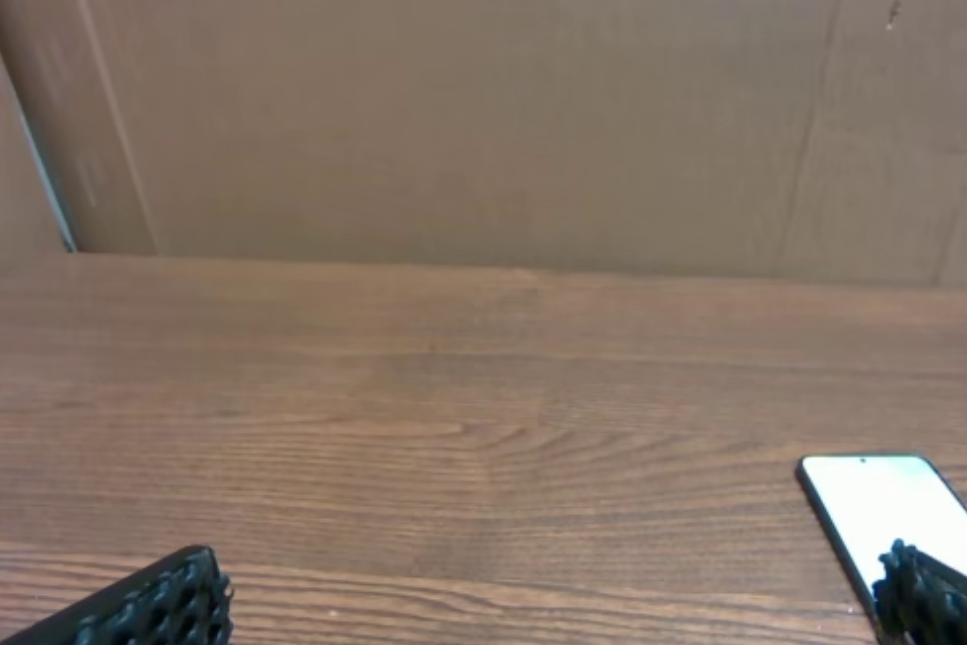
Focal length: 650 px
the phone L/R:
right
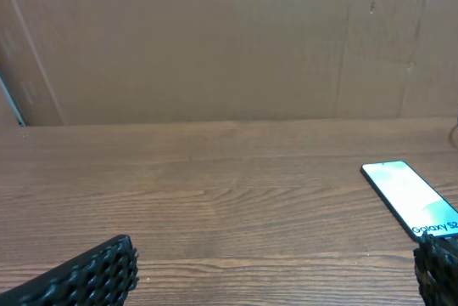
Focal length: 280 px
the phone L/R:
right
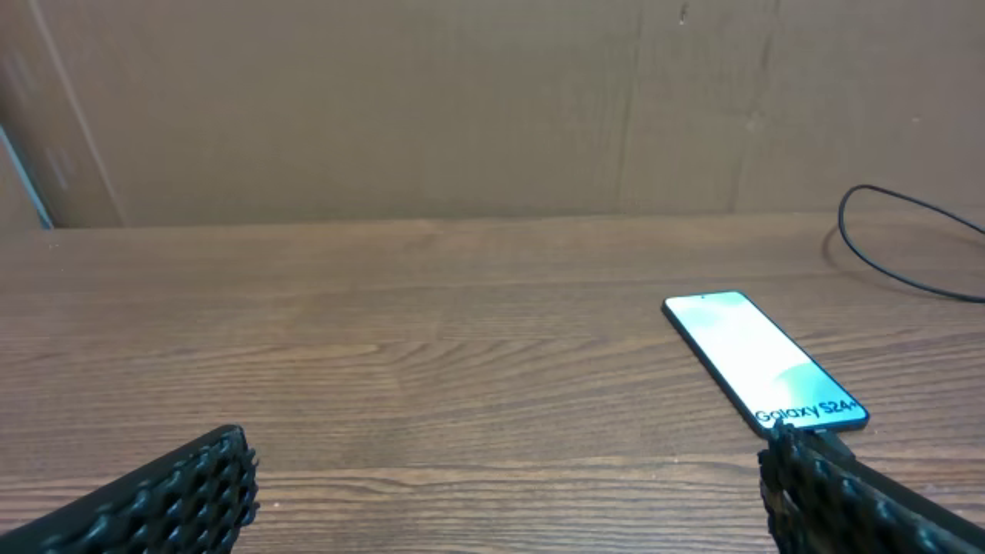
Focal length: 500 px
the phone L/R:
right
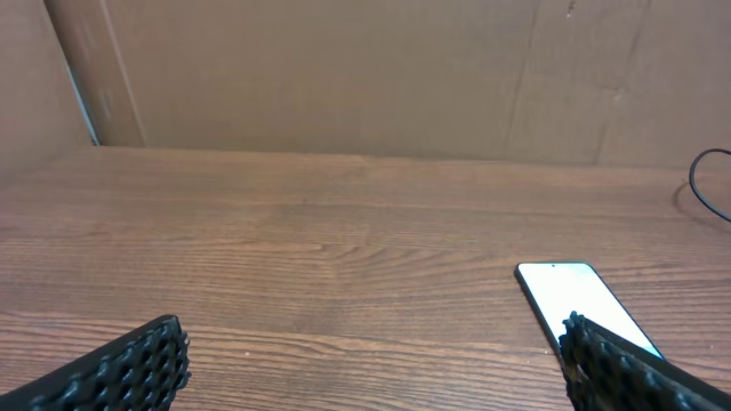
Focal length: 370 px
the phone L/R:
right
